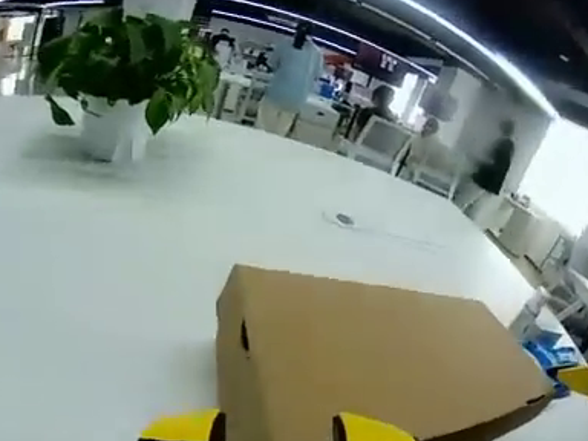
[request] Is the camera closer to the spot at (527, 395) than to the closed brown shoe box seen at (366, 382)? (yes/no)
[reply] no
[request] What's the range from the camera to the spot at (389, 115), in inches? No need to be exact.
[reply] about 98 in
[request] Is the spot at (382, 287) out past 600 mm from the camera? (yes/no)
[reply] no
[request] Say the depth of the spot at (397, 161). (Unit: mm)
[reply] about 2577 mm
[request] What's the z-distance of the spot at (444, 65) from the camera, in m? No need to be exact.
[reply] about 5.01 m
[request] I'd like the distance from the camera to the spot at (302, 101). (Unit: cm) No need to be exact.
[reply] about 272 cm
